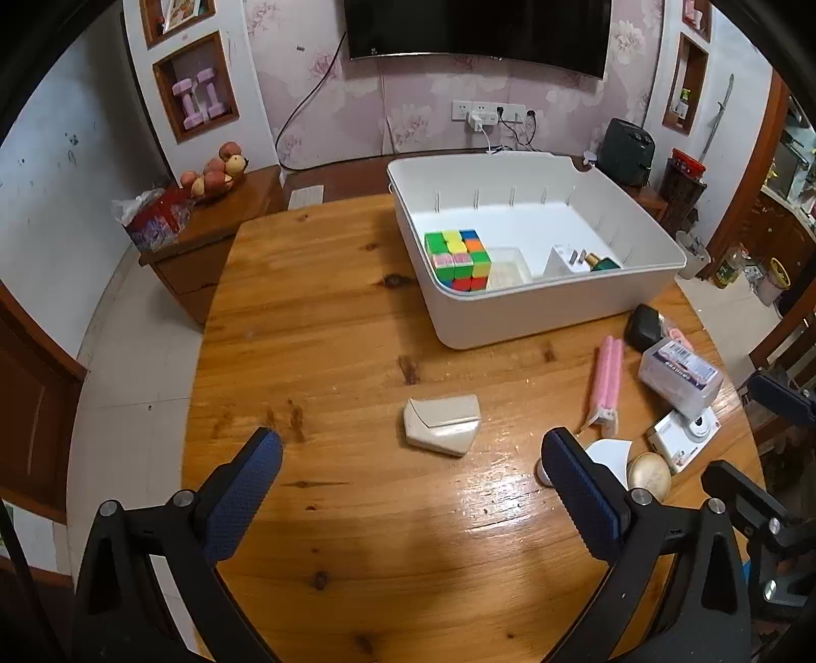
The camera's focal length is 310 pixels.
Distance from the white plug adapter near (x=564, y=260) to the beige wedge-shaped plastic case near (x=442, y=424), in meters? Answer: roughly 0.197 meters
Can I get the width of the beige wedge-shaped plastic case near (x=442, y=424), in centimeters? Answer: roughly 5.7 centimeters
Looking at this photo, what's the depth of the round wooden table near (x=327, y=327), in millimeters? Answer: roughly 308 millimeters
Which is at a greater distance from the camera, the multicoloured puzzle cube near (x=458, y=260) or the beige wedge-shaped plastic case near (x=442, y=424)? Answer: the multicoloured puzzle cube
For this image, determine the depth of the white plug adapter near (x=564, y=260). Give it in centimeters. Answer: roughly 27.6 centimeters
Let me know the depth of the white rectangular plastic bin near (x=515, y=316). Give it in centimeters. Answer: roughly 25.1 centimeters
